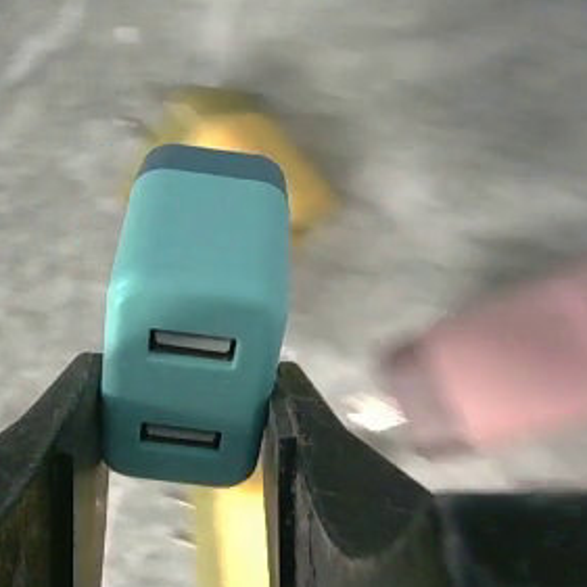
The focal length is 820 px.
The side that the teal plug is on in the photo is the left.
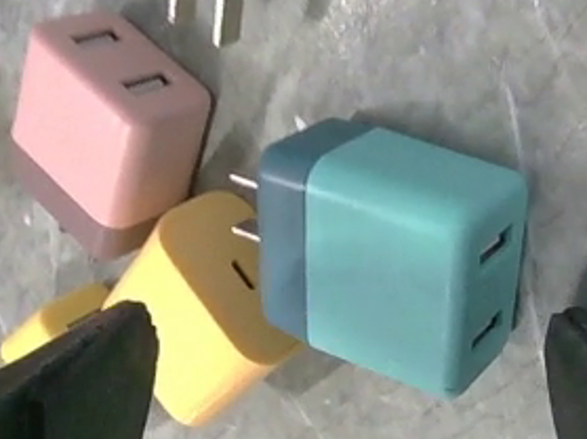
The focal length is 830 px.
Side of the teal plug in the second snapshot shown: right.
